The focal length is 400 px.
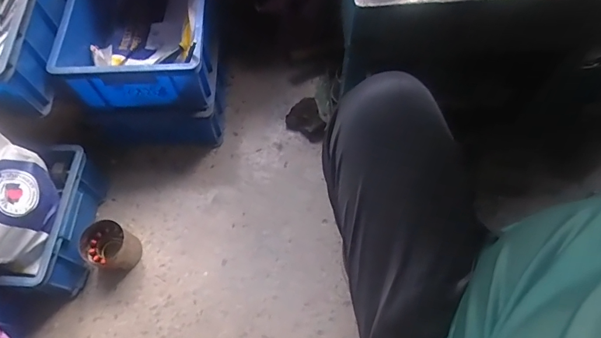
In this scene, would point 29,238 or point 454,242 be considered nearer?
point 454,242

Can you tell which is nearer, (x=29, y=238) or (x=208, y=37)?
(x=29, y=238)

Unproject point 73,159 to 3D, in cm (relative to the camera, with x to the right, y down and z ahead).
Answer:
(-49.0, -2.0, 87.4)

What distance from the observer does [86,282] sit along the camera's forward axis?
87.0cm

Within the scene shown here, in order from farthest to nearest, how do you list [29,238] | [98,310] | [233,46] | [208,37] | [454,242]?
[233,46] → [208,37] → [98,310] → [29,238] → [454,242]

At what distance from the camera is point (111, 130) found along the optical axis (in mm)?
928

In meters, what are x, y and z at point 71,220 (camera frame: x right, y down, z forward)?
(-0.464, 0.105, 0.819)

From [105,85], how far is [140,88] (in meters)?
0.067

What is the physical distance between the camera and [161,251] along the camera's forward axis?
90.3 centimetres

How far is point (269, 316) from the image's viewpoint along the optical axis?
0.840 metres

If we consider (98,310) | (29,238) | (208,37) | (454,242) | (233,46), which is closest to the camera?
(454,242)

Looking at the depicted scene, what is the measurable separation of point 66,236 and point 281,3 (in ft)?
2.351

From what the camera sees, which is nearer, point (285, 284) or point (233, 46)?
point (285, 284)

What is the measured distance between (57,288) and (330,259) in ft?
1.835

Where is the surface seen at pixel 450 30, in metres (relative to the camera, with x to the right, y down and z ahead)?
(0.246, -0.227, 0.663)

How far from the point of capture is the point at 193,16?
0.893m

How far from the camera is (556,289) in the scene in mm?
295

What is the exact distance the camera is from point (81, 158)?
87.0 centimetres

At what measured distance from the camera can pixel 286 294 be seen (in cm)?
85.9

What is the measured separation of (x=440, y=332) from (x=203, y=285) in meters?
0.561

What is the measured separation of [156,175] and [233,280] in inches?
13.15

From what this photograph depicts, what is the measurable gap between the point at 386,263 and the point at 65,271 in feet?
2.164

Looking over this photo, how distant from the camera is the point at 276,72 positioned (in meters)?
1.124
